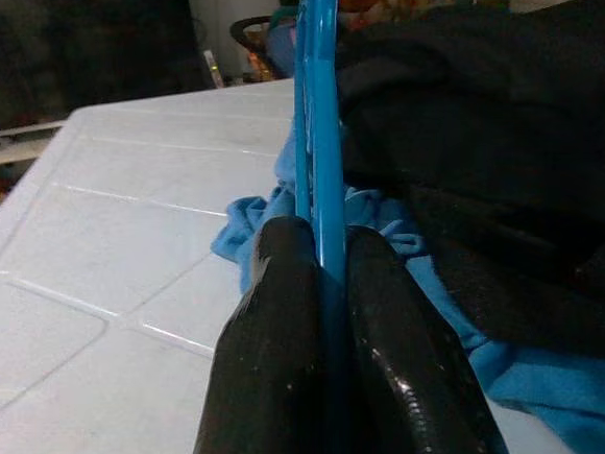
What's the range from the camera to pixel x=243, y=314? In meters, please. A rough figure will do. 0.07 m.
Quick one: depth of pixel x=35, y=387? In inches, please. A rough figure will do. 8 in.
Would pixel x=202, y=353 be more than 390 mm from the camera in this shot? No.
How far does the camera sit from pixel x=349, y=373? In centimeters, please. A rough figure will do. 7 cm.
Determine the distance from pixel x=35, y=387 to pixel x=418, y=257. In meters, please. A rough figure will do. 0.19 m.
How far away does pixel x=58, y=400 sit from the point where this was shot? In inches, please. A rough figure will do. 8 in.
